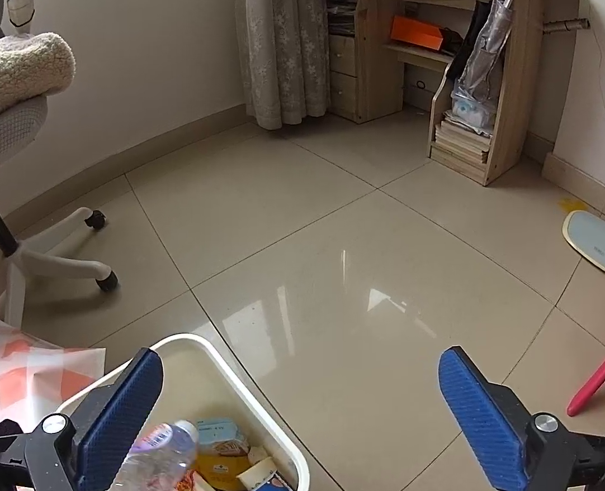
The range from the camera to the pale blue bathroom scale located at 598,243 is 71.6 cm.
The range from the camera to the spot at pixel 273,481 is 37.1 cm.
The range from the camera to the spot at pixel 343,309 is 68.0 cm.
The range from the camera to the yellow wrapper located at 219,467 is 40.8 cm.
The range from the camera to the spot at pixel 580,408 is 41.3 cm.
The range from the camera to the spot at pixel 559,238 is 76.4 cm.
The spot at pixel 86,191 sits 114.2 cm from the camera.
